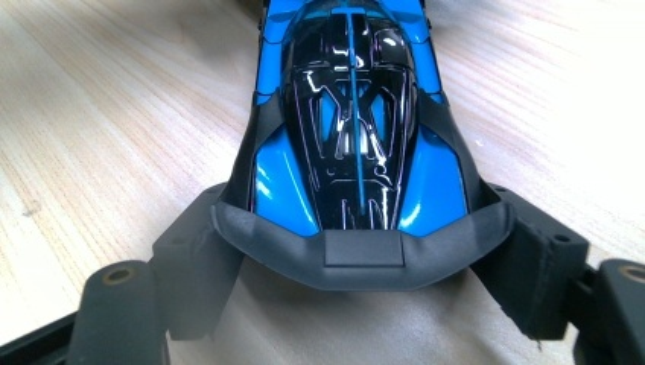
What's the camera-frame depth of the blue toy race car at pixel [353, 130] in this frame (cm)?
8.4 centimeters

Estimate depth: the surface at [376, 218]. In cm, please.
7.4 centimeters

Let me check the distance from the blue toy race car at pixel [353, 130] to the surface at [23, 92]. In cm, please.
15.1 centimeters

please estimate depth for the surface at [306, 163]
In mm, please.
78 millimeters

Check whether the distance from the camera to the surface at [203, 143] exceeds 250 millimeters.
No

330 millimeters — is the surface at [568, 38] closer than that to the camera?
Yes

